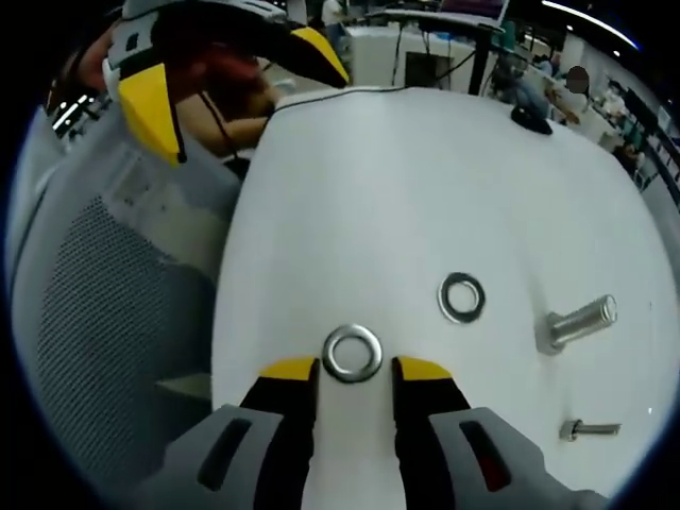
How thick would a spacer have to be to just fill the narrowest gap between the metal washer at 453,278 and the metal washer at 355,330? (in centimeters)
4
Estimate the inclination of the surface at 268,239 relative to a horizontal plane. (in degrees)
0
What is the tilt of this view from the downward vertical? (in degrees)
30
